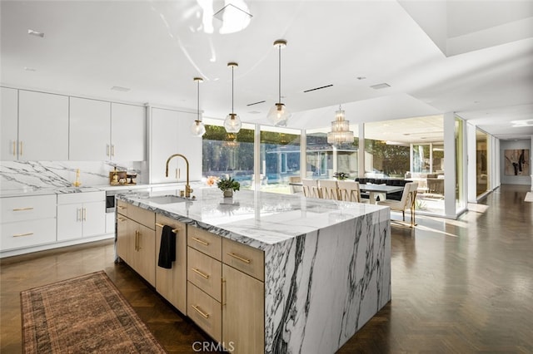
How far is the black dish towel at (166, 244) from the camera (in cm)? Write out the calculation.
Endpoints: (170, 226), (165, 269)
Physical span ≈ 35.6 cm
Apparent span = √((170 - 165)² + (269 - 226)²) = 43 px
Focal length ≈ 290 px
Depth = focal length × physical span / apparent span = 290 × 35.6 / 43 = 240.1 cm
